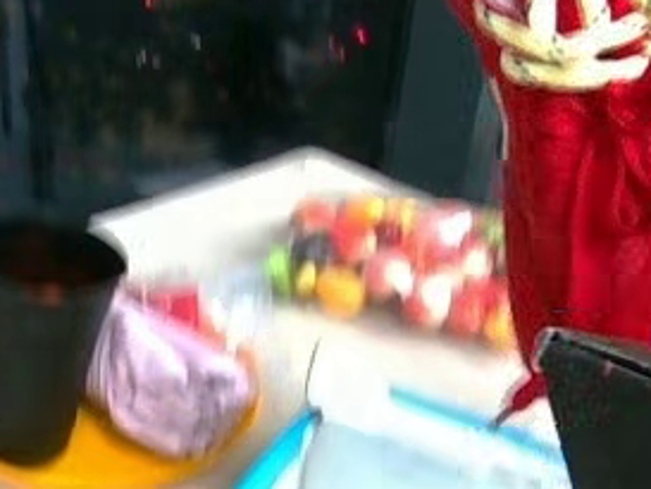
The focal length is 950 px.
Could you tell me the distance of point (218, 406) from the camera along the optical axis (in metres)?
0.456

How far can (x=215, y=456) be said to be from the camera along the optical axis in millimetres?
476

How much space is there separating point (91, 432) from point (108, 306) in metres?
0.086

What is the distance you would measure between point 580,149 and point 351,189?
648 millimetres

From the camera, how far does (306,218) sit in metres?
0.695

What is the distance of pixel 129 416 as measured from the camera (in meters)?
0.454

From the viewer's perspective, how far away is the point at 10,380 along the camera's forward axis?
1.362 ft

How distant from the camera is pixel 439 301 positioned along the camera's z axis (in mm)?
633

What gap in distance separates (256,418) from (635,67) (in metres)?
0.371

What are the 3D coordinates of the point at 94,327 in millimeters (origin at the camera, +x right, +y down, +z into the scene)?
(-106, 38, 425)

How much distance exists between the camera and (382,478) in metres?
0.379

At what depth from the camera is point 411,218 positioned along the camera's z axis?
27.04 inches

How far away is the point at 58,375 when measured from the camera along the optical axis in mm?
423

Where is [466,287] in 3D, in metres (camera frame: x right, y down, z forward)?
(0.089, 0.029, 0.645)

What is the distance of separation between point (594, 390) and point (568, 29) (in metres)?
0.103

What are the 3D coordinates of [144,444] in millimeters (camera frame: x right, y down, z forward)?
(-93, 103, 477)

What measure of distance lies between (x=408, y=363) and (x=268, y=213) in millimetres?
217

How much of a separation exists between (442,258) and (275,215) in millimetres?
161
